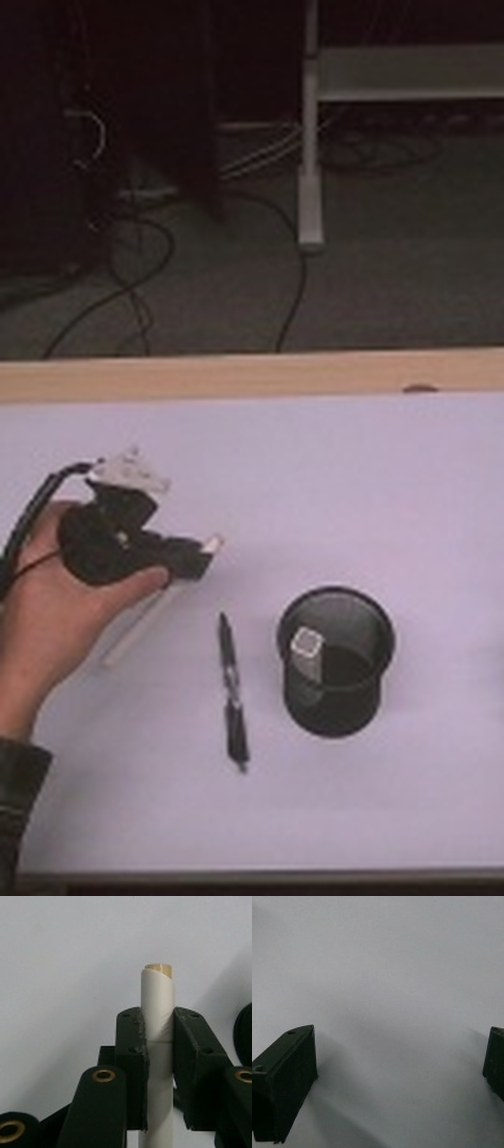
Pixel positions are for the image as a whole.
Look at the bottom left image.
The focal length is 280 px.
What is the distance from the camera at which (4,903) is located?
24.8cm

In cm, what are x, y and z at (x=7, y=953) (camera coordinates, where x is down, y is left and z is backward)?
(-5.5, 9.6, -22.6)

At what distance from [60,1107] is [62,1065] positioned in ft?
0.089

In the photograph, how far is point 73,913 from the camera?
0.829ft

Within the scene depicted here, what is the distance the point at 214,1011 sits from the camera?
8.91 inches

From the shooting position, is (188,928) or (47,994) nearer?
(47,994)

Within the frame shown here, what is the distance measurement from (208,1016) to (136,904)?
131mm

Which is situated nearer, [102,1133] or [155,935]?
[102,1133]

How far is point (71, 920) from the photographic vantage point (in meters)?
0.249

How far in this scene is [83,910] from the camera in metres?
0.255

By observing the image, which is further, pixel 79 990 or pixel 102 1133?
pixel 79 990

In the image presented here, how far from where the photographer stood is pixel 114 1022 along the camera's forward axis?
21.2 cm

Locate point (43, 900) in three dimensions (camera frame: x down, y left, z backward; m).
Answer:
(-0.112, 0.076, -0.255)

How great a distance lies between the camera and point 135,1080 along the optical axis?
77mm

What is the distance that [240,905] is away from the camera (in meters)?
0.286

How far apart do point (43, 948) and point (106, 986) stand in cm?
6.3

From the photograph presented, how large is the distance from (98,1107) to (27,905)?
240mm

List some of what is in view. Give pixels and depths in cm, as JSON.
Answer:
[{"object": "white pen", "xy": [157, 1027], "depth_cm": 10.1}]
